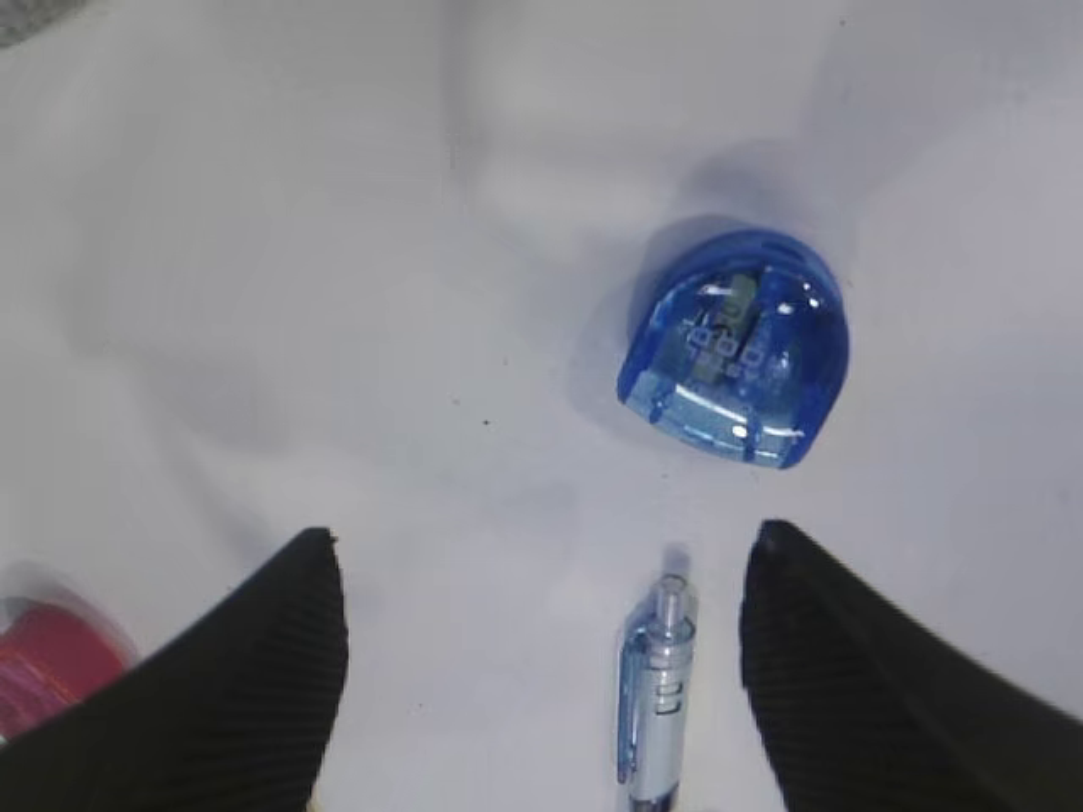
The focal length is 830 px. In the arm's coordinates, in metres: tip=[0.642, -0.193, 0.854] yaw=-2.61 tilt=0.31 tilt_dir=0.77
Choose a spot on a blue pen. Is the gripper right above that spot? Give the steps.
Blue pen: at (652, 707)
Spot straight below the gripper: (612, 372)
Gap right in the picture: about 0.016 m
Gap up in the picture: about -0.074 m
Picture right, in the arm's axes = (cos(yaw), sin(yaw)) = (cos(-2.61), sin(-2.61)) = (-0.862, -0.507)
Picture up, in the arm's axes = (-sin(yaw), cos(yaw)) = (0.507, -0.862)
Move = gap right * picture right + gap up * picture up = 0.016 * (-0.862, -0.507) + (-0.074) * (0.507, -0.862) = (-0.051, 0.056) m
Target = tip + move = (0.642, -0.193) + (-0.051, 0.056) = (0.591, -0.137) m
Distance to move = sqrt((-0.051)^2 + 0.056^2) = 0.076 m
Lined up (within 0.02 m)? 0.076 >= 0.02, so no
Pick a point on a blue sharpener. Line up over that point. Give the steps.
Blue sharpener: at (736, 364)
Spot straight below the gripper: (612, 372)
Gap right in the picture: about 0.024 m
Gap up in the picture: about 0.014 m
Picture right, in the arm's axes = (cos(yaw), sin(yaw)) = (cos(-2.61), sin(-2.61)) = (-0.862, -0.507)
Picture up, in the arm's axes = (-sin(yaw), cos(yaw)) = (0.507, -0.862)
Move = gap right * picture right + gap up * picture up = 0.024 * (-0.862, -0.507) + 0.014 * (0.507, -0.862) = (-0.014, -0.024) m
Target = tip + move = (0.642, -0.193) + (-0.014, -0.024) = (0.628, -0.217) m
Distance to move = sqrt((-0.014)^2 + (-0.024)^2) = 0.028 m
Lined up before moving (within 0.02 m)? 0.028 >= 0.02, so no
